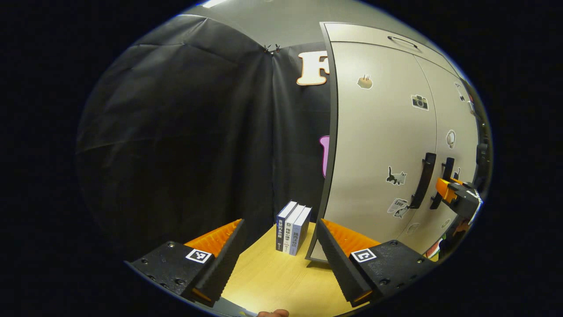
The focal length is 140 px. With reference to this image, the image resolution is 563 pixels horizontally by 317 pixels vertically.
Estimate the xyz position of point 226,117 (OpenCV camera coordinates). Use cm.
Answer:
(-23.0, -20.0, 53.2)

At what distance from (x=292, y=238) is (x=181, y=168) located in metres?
0.536

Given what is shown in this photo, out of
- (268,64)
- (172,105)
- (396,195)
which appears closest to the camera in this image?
(396,195)

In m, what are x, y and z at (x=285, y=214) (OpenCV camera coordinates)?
(0.017, 0.255, 0.533)

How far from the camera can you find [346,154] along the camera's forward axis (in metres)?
0.287

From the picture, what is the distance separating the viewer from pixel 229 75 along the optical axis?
1.595 ft

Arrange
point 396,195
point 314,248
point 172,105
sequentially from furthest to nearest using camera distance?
point 314,248 → point 172,105 → point 396,195

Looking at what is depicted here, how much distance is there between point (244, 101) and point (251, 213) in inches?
28.03

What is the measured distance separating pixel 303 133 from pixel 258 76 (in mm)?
473

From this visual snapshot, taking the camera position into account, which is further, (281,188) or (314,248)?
(281,188)

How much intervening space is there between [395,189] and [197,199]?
0.629 meters

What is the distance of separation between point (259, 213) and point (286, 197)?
0.222 m

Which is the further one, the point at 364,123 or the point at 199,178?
the point at 199,178

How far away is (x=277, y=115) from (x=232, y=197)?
608 millimetres

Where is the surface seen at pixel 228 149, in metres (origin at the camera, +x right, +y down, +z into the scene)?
(-0.228, -0.048, 0.568)

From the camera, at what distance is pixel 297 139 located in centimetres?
83.7

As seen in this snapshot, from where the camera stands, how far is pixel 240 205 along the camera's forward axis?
699mm

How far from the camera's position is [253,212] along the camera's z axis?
0.793m

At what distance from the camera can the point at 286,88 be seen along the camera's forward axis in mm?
797

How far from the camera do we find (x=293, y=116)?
0.818m

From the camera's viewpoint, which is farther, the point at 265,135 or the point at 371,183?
the point at 265,135

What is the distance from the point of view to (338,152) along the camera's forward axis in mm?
295

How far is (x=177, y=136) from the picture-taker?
0.357 meters
